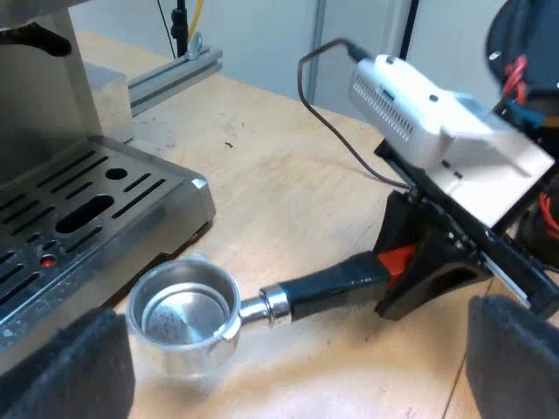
Checking: how far is the holder at (189, 309) from the spot at (531, 282), in mm? Roughly is fine.
My estimate is 191 millimetres.
I'm trying to tell which is farther from the camera, the spot at (210, 72) or the holder at (189, 309).
My answer is the spot at (210, 72).
Find the distance between the spot at (531, 282) and the camera. Use mm. Roughly is fine.
286 millimetres or so.
Let me know the depth of the spot at (404, 298). Use mm. Roughly is fine.
About 342 millimetres.
The spot at (96, 275) and the spot at (504, 164): which is further from the camera?
The spot at (96, 275) is the more distant one.
The spot at (404, 298) and the spot at (504, 164): distance, in mm? Roughly is fine.
Just about 107 millimetres.
